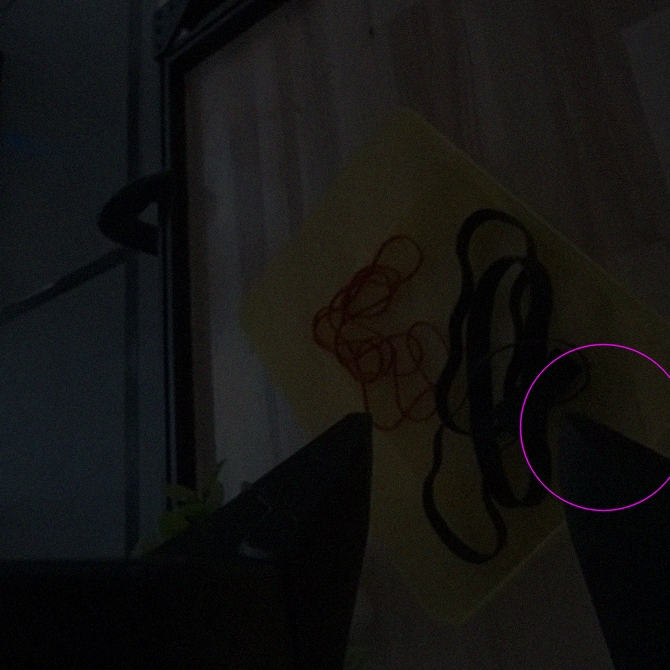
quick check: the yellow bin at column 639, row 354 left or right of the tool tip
The yellow bin at column 639, row 354 lies to the gripper's right.

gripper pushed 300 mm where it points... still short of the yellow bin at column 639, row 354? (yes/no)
No

